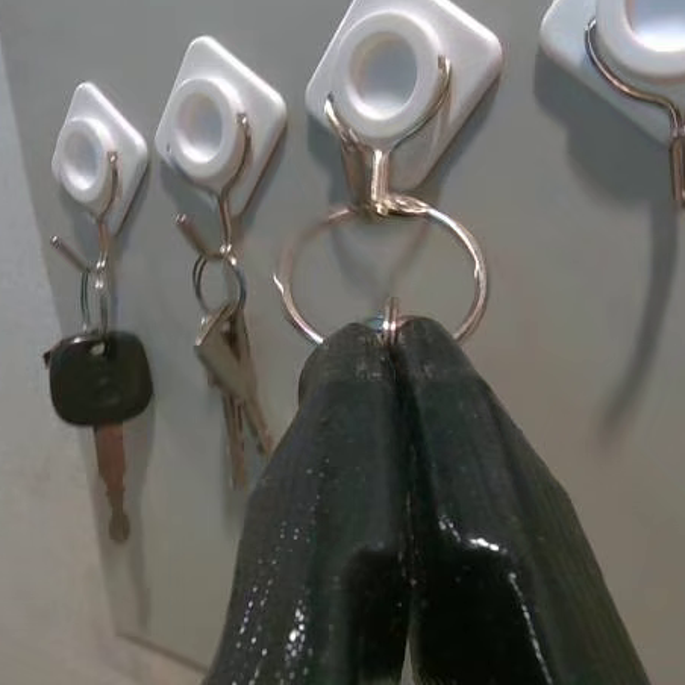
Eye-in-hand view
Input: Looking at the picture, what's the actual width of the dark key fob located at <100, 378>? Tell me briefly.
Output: The dark key fob located at <100, 378> measures 1.3in across.
